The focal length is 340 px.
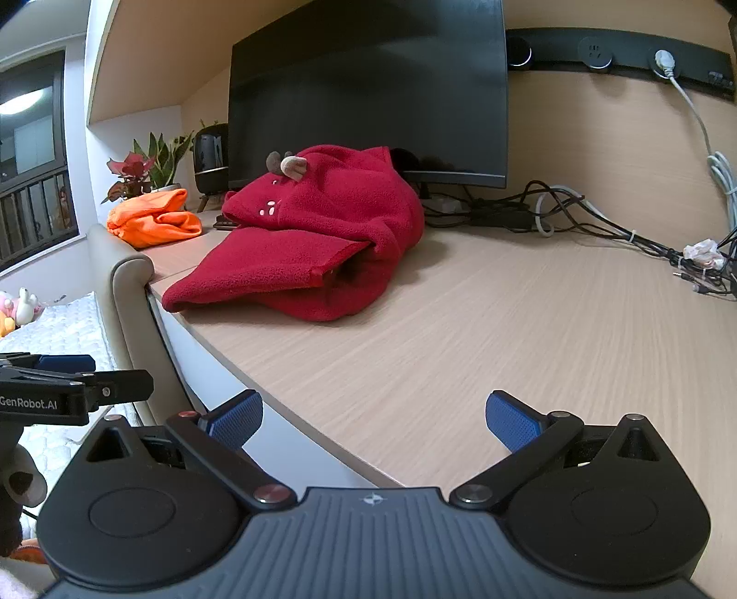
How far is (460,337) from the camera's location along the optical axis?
266mm

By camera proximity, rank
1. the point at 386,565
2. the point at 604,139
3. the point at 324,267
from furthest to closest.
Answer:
1. the point at 604,139
2. the point at 324,267
3. the point at 386,565

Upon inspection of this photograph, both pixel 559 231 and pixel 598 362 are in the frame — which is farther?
pixel 559 231

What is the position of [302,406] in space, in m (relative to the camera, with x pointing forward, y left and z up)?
(0.209, 0.049, -0.061)

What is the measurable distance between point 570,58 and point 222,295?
0.584 m

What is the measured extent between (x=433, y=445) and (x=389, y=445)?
0.076 ft

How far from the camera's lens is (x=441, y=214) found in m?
0.586

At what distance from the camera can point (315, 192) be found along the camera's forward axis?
0.349 metres

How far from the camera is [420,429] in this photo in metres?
0.184

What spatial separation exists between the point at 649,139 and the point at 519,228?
27.4cm

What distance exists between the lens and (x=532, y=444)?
0.237ft

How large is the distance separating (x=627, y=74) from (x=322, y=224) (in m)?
0.505

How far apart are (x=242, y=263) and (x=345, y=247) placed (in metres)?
0.104

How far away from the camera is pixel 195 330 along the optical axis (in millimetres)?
306

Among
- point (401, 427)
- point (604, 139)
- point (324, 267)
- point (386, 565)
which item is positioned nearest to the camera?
point (386, 565)

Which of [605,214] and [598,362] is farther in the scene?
[605,214]

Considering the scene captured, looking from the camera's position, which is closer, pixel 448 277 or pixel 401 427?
pixel 401 427

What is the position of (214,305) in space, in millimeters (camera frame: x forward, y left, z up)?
(350, 180, 4)

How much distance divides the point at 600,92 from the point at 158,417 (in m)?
0.909

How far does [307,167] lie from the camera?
358 millimetres

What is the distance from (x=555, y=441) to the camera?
0.237 ft

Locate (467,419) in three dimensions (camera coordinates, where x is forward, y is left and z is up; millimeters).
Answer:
(187, -50, -63)

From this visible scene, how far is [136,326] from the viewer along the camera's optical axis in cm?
44.5
